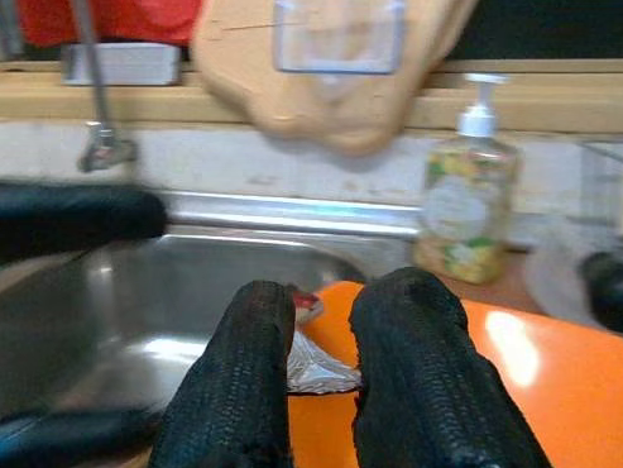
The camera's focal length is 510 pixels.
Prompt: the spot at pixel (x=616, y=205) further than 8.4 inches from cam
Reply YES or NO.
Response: YES

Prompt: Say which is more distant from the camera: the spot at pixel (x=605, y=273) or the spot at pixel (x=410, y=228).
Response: spot at pixel (x=410, y=228)

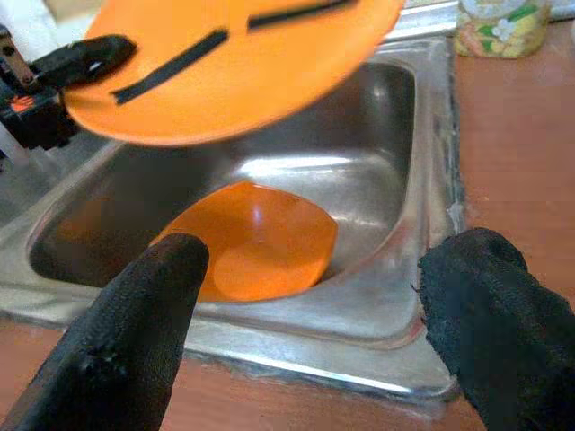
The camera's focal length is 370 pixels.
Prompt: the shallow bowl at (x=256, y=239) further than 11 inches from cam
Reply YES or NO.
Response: YES

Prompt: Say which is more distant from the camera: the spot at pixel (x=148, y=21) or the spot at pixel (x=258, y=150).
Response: spot at pixel (x=258, y=150)

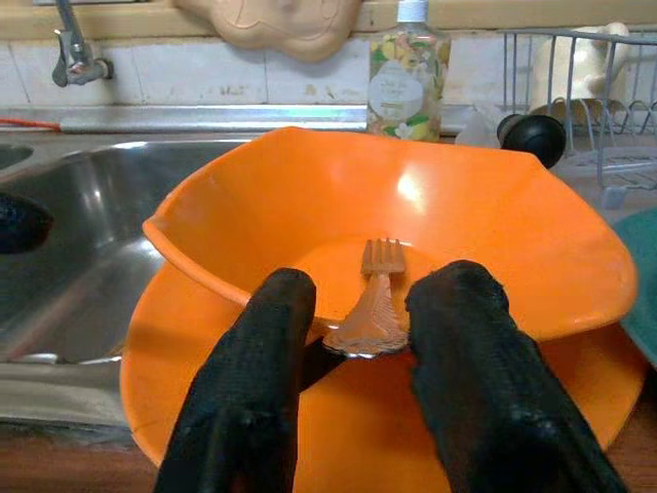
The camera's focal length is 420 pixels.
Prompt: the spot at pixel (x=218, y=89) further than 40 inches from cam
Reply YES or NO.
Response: NO

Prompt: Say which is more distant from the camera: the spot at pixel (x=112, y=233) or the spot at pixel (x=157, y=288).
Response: spot at pixel (x=112, y=233)

